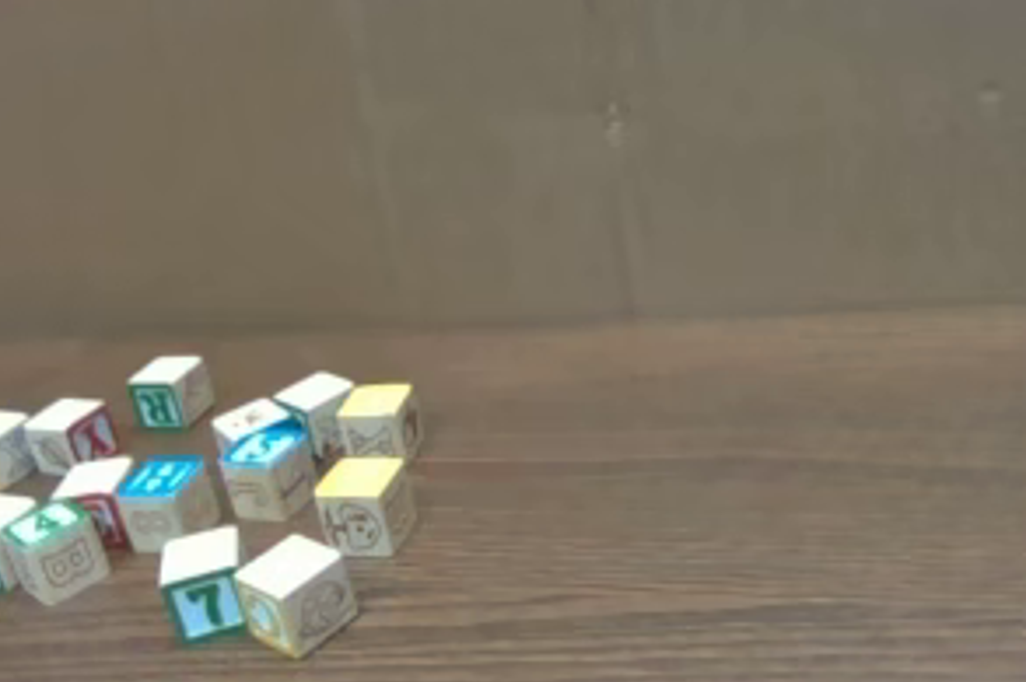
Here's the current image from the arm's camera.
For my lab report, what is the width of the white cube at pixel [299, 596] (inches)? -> I'd say 1.7 in.
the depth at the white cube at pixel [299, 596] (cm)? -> Its depth is about 41.1 cm.
